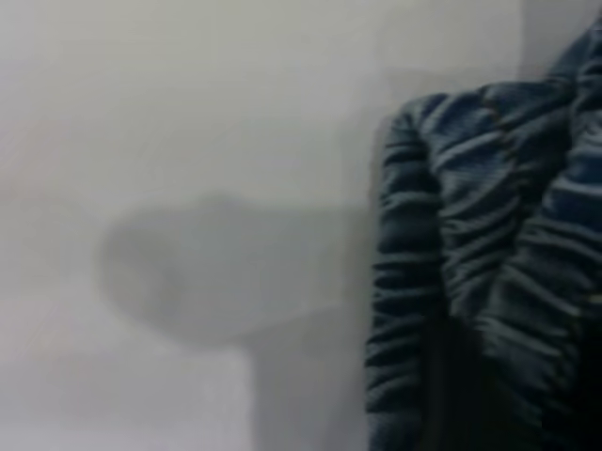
[request] How far off is the point at (38, 425) from whoever took this picture? Roughly is fine.
[reply] 6 inches from the camera.
[request] whats closer to the camera the point at (469, 418) or the point at (115, 418)
[reply] Going with the point at (469, 418).
[request] Can you tell how far the point at (482, 366) is from the camera? Roughly is fine.
[reply] It's 4 inches away.
[request] Could you work out the distance between the point at (115, 418) and the point at (482, 366)? Roughly is fine.
[reply] Roughly 4 inches in a straight line.
